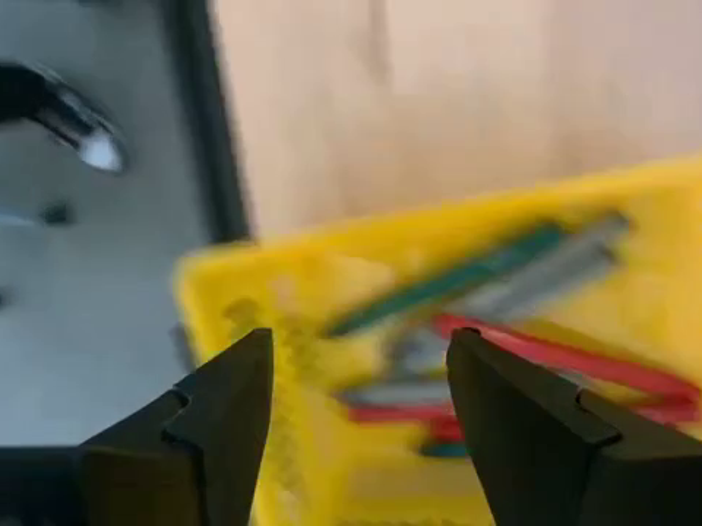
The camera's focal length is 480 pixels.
Question: Please tell me the depth of the yellow bin located at (676, 219) as seen from the camera. I need it in inches. No need to be exact. Answer in a sentence.
Answer: The estimated depth of the yellow bin located at (676, 219) from the camera is 6 inches.

Question: Can you measure the yellow bin located at (676, 219) to the spot at (75, 285)? I need it in inches. No need to be exact. Answer in a sentence.
Answer: Measured point to point, the yellow bin located at (676, 219) and the spot at (75, 285) are 52 inches apart.

Question: quick check: the spot at (658, 158) or the spot at (75, 285) closer to cam? Answer in a sentence.
Answer: Depth-wise, of the spot at (658, 158) and the spot at (75, 285), the nearer is the spot at (658, 158).

